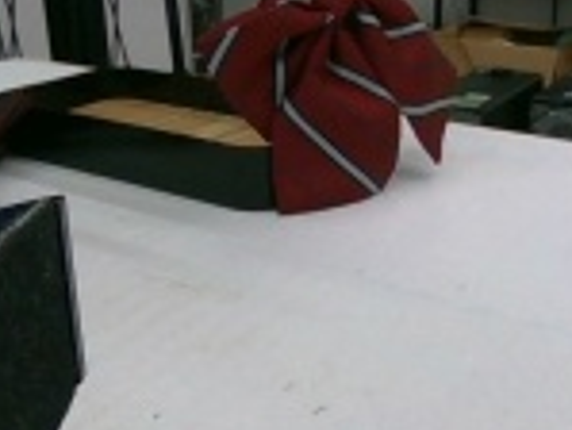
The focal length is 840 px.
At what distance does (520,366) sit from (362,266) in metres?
0.084

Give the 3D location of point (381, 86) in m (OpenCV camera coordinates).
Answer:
(0.043, -0.057, 0.368)

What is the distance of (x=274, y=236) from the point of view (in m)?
0.347

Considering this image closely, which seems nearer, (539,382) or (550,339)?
(539,382)

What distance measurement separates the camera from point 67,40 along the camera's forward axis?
154.0 centimetres

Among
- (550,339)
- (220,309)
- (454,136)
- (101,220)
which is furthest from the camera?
(454,136)

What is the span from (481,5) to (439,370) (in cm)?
333.8

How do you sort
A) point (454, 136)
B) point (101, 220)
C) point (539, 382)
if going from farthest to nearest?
point (454, 136), point (101, 220), point (539, 382)

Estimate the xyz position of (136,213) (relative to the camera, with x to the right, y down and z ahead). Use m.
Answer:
(-0.066, -0.001, 0.378)

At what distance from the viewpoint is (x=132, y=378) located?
0.251 m

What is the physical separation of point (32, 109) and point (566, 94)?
5.060 feet

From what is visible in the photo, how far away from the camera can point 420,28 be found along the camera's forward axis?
383 mm

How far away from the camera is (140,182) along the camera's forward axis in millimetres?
409

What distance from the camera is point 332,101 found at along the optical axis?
1.177 feet

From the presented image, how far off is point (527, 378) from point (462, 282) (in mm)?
64

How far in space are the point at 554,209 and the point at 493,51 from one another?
2.349 meters

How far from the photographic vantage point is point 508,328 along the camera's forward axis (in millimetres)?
267

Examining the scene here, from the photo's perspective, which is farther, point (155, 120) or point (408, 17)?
point (155, 120)

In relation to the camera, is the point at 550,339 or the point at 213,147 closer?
the point at 550,339

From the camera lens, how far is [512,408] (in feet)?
0.747

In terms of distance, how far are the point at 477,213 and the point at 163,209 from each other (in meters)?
0.140

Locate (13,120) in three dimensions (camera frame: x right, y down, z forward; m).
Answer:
(-0.143, -0.050, 0.450)

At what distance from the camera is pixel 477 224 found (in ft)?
1.145
